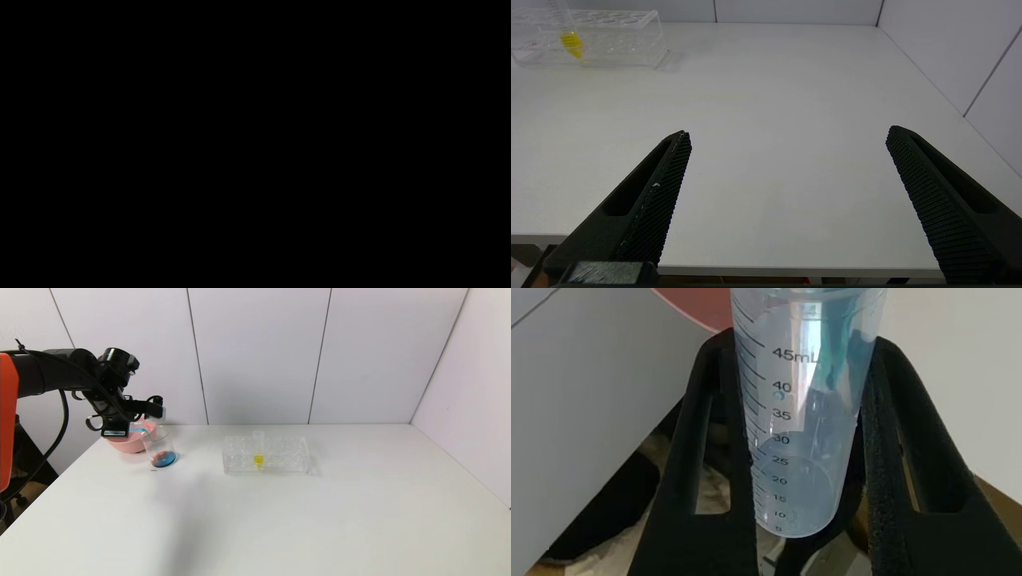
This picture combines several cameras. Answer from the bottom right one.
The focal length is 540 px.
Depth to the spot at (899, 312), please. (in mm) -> I'd say 294 millimetres.
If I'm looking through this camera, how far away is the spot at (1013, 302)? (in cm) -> I'd estimate 24.4 centimetres.
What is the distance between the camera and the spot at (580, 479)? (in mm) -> I'd estimate 653 millimetres.
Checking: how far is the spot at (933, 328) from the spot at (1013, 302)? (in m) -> About 0.049 metres apart.
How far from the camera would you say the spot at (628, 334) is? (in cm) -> The camera is 53.6 centimetres from the spot at (628, 334).
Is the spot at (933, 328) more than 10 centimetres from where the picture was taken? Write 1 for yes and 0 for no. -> 1
